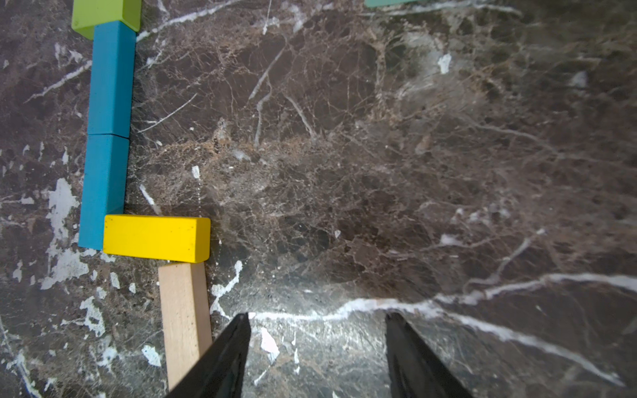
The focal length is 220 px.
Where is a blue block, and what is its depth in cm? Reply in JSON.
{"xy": [107, 148], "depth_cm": 18.3}
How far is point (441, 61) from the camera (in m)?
0.14
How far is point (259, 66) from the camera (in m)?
0.17
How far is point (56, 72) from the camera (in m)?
0.23
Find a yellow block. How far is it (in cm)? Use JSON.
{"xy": [147, 236], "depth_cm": 17.0}
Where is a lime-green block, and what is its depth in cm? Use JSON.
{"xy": [91, 18], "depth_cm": 19.3}
